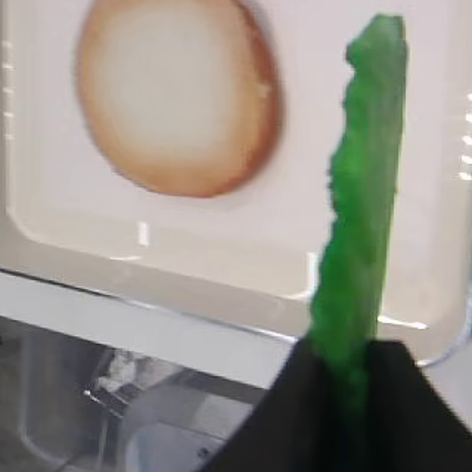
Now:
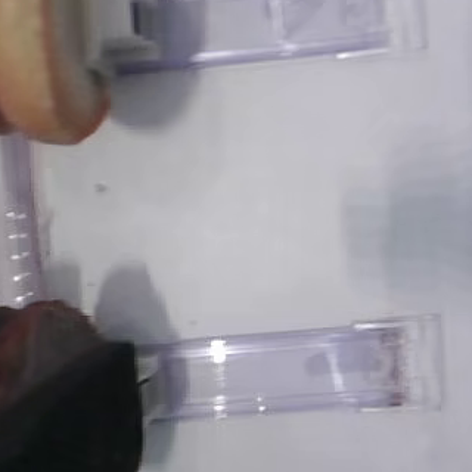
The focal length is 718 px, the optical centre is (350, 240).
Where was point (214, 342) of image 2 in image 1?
out of view
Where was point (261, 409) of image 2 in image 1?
out of view
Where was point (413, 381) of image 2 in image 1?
out of view
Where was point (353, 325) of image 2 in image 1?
out of view
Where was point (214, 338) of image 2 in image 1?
out of view
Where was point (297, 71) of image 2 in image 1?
out of view
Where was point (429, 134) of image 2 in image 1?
out of view
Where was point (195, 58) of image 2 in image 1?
out of view
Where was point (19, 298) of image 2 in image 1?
out of view
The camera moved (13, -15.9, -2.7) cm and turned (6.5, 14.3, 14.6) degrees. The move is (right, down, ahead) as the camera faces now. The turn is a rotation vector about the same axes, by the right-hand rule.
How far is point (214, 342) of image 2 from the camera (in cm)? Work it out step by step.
In image 1: out of view, so can't triangulate
Depth ≈ 30.9 cm
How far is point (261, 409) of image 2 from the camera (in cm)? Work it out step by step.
In image 1: out of view, so can't triangulate
Depth ≈ 31.1 cm
